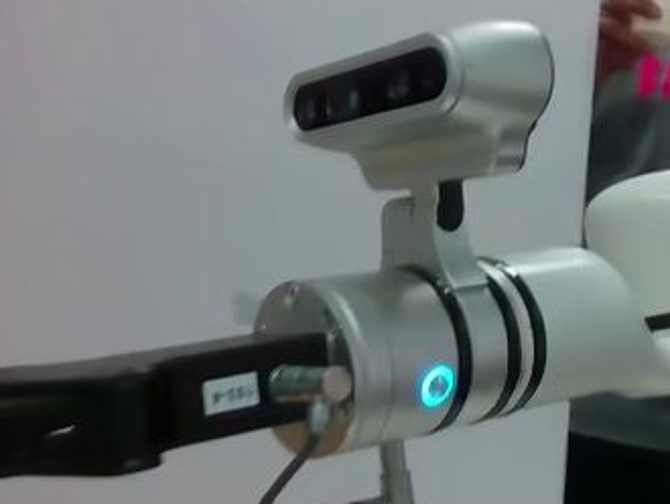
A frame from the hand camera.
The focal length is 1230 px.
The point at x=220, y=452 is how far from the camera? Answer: 79.5 centimeters.
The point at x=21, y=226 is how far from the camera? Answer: 82.6 centimeters.
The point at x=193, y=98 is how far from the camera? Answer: 80.9 centimeters.
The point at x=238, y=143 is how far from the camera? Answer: 80.3 centimeters.
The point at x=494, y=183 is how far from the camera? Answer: 77.0 centimeters.
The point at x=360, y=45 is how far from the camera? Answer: 79.1 centimeters.
